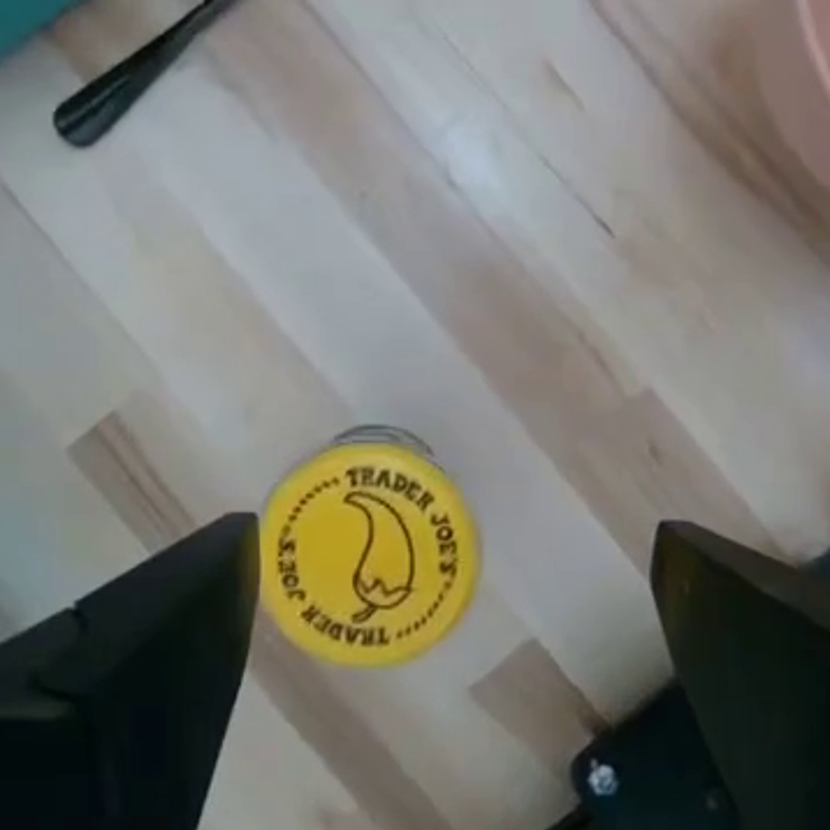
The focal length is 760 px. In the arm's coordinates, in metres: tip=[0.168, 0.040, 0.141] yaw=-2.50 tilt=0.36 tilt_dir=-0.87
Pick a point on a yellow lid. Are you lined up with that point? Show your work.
Yellow lid: at (367, 529)
Where the gripper would land: (444, 508)
Gap right in the picture ≈ -0.016 m
Gap up in the picture ≈ -0.004 m
Picture right, in the arm's axes = (cos(yaw), sin(yaw)) = (cos(-2.50), sin(-2.50)) = (-0.801, -0.598)
Picture up, in the arm's axes = (-sin(yaw), cos(yaw)) = (0.598, -0.801)
Move = gap right · picture right + gap up · picture up = -0.016 · (-0.801, -0.598) + (-0.004) · (0.598, -0.801) = (0.010, 0.013) m
Target = tip + move = (0.168, 0.040) + (0.010, 0.013) = (0.178, 0.053) m
Length of the move = √(0.010² + 0.013²) = 0.016 m
Lined up (within 0.02 m)? 0.016 < 0.02, so yes
